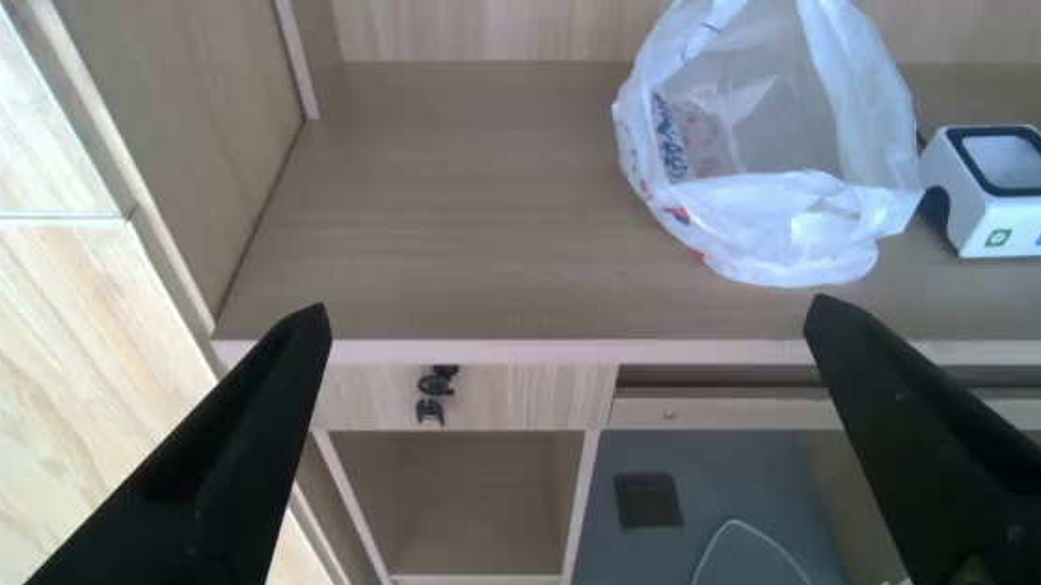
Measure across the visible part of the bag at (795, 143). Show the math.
Actual span: about 23.6 cm
Endpoints: (619, 143), (915, 143)
Span in pixels = 915 - 619 = 296 px
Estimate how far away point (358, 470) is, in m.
0.727
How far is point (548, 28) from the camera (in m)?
0.720
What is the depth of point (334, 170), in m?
0.601
